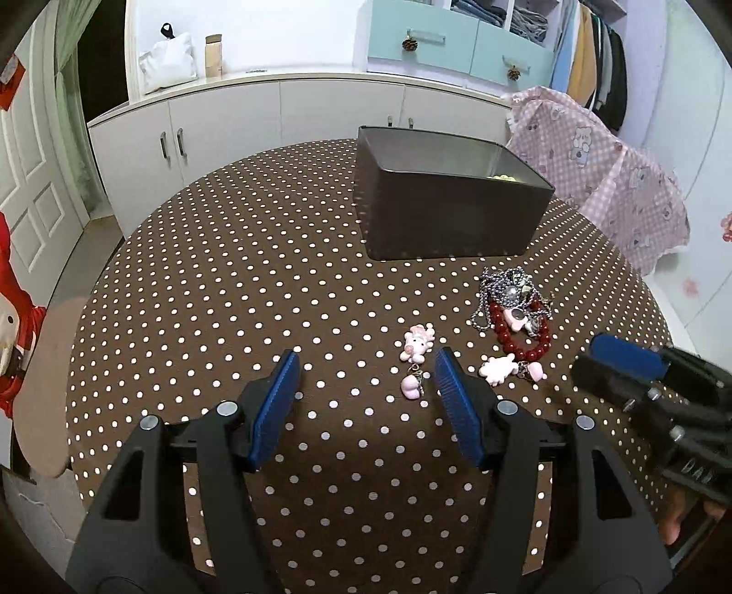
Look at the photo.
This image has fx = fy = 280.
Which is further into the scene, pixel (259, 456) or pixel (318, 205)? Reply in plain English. The farther one is pixel (318, 205).
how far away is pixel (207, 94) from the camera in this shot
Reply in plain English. Pixel (207, 94) sits about 605 millimeters away.
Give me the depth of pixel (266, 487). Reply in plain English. 91 millimeters from the camera.
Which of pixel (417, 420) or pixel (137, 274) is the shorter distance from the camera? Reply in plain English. Pixel (417, 420) is closer.
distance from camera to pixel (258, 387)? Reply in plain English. Looks like 87 millimeters.
